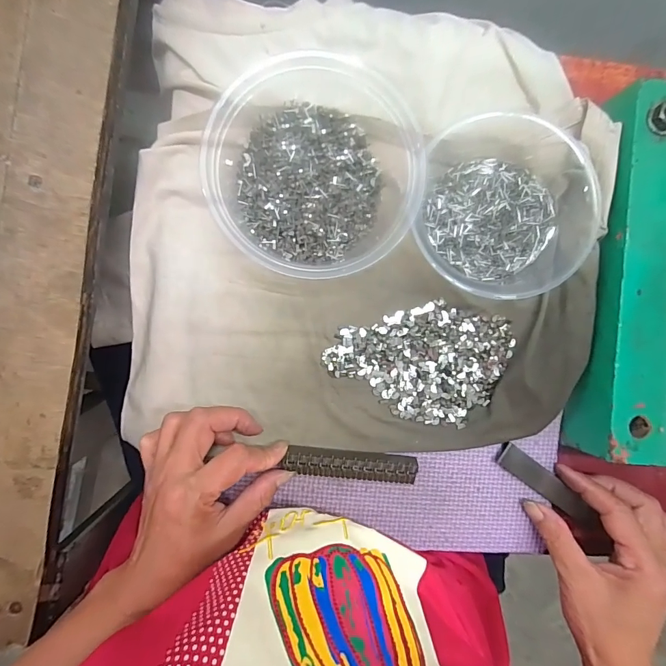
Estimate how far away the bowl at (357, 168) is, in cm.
26.3
